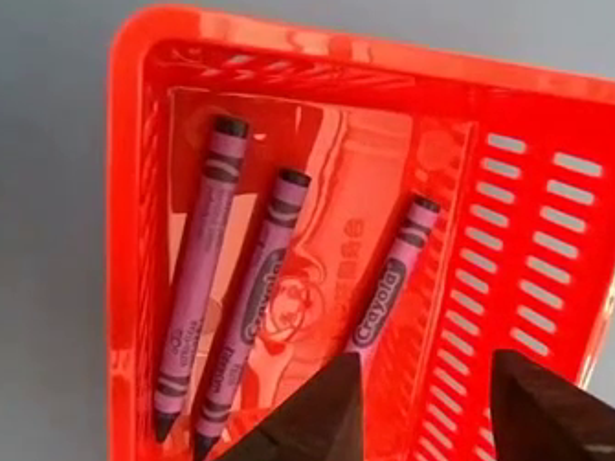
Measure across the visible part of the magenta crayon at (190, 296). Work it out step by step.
Physical size ≈ 8.7 cm
Endpoints: (157, 439), (233, 119)
Size in pixels = √((233 - 157)² + (439 - 119)²) = 329 px
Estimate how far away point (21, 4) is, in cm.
12.2
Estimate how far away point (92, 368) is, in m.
0.159
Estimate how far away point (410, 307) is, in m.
0.191
